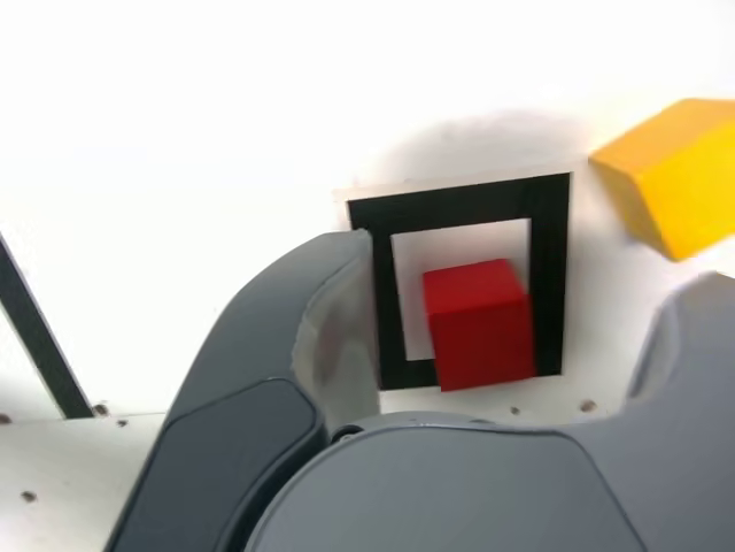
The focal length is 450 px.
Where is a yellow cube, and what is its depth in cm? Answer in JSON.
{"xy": [682, 174], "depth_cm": 14.8}
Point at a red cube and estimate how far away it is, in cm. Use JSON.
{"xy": [480, 322], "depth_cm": 17.7}
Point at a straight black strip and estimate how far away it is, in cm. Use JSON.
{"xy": [40, 340], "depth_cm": 24.1}
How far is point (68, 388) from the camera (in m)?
0.25
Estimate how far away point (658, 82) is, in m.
0.17
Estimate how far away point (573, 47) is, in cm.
16.9
